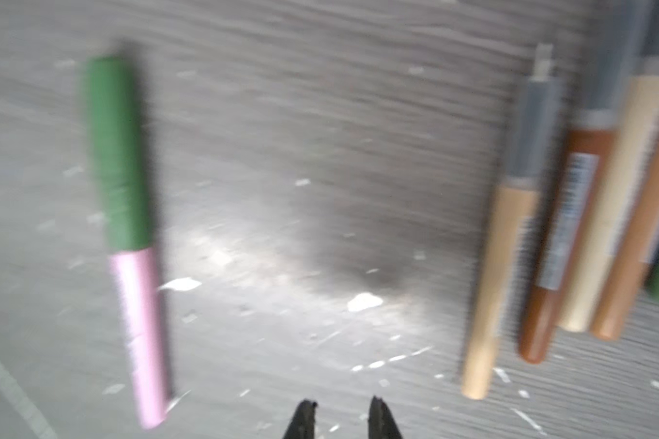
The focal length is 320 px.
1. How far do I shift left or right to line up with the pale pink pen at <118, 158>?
Left by 7.2 centimeters.
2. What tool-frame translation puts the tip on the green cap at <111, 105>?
Left by 7.0 centimeters, up by 7.5 centimeters and forward by 4.5 centimeters.
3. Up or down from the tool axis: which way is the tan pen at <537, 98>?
Up.
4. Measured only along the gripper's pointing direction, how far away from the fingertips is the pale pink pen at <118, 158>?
4.3 centimeters.
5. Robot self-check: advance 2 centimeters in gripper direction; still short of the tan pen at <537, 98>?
Yes.
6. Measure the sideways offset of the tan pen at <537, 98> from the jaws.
Right by 6.0 centimeters.
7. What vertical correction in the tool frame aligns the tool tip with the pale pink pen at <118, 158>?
Up by 6.0 centimeters.
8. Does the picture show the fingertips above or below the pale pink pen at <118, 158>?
Below.
